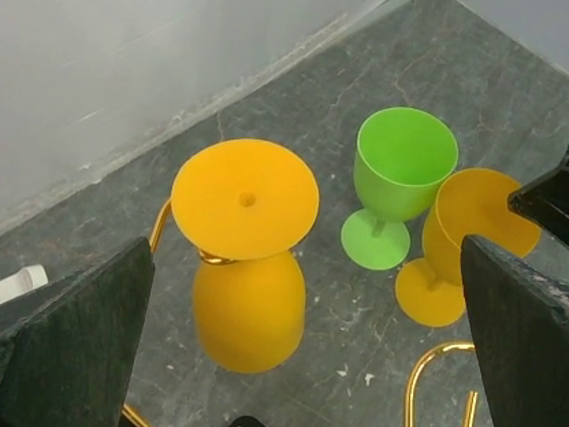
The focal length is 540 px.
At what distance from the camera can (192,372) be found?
1.660 feet

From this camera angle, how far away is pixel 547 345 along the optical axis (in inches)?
3.65

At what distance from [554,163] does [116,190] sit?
0.520m

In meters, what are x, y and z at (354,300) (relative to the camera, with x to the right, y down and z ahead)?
(0.072, 0.087, 0.544)

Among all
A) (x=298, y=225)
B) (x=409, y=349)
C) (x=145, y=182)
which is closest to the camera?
(x=298, y=225)

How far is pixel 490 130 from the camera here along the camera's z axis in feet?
2.166

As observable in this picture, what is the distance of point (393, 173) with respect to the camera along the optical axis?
1.693 feet

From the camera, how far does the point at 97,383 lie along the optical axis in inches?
4.50

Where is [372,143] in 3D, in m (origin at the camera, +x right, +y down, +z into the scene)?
(0.079, -0.063, 0.470)

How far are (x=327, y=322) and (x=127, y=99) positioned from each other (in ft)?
1.000

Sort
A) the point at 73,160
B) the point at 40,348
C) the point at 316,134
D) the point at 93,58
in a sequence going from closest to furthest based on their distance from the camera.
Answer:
the point at 40,348 → the point at 93,58 → the point at 73,160 → the point at 316,134

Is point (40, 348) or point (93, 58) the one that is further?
point (93, 58)

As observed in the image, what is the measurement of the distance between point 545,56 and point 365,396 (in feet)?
1.925

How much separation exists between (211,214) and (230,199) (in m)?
0.013

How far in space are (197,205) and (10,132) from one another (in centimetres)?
30.3

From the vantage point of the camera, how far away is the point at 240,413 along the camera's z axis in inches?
19.25

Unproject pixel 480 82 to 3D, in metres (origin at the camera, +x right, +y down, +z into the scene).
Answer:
(0.267, -0.177, 0.701)

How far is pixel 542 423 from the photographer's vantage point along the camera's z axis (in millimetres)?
96

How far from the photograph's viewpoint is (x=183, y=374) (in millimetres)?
505

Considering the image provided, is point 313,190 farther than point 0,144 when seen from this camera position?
No

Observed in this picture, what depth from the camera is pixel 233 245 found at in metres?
0.265

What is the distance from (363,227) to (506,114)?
10.54 inches
